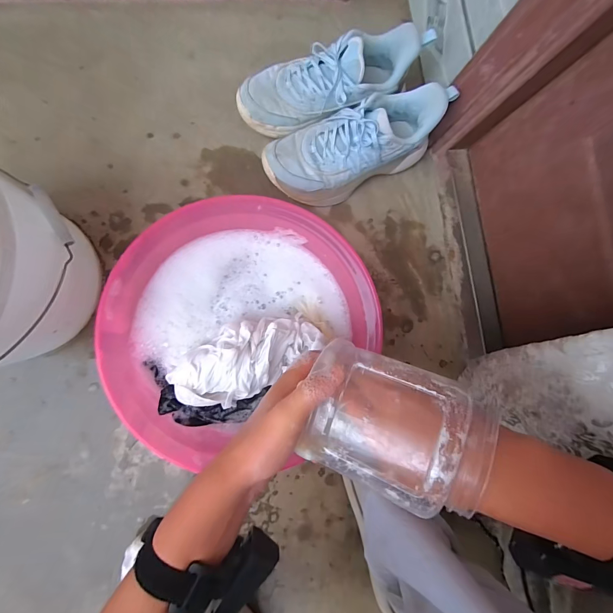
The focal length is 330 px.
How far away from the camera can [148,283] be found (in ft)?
1.391

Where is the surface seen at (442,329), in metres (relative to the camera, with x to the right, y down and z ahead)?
(0.240, 0.040, 0.575)

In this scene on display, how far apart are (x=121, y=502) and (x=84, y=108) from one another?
23.38 inches

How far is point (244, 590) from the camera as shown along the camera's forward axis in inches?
10.89

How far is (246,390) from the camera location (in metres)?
0.404

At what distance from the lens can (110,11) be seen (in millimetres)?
485

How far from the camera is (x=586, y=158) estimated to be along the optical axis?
37.1 cm

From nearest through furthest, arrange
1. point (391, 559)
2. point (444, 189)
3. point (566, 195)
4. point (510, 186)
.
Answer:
point (391, 559), point (566, 195), point (510, 186), point (444, 189)

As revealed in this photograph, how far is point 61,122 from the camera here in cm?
48.1

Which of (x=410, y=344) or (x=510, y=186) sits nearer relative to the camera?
(x=510, y=186)

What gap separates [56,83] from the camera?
489 mm

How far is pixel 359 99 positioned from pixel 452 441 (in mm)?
465

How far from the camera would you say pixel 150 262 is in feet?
1.374

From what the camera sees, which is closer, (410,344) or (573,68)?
(573,68)

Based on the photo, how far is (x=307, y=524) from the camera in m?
0.519

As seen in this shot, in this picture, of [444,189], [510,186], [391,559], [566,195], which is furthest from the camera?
[444,189]

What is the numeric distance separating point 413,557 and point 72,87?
0.758 m

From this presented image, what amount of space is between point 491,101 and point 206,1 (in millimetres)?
469

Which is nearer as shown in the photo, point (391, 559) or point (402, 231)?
point (391, 559)

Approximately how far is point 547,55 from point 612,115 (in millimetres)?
97

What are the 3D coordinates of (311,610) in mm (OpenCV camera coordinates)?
(7, 478, 512)

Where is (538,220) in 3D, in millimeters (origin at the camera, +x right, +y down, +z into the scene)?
(315, -117, 442)

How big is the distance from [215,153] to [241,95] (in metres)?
0.092
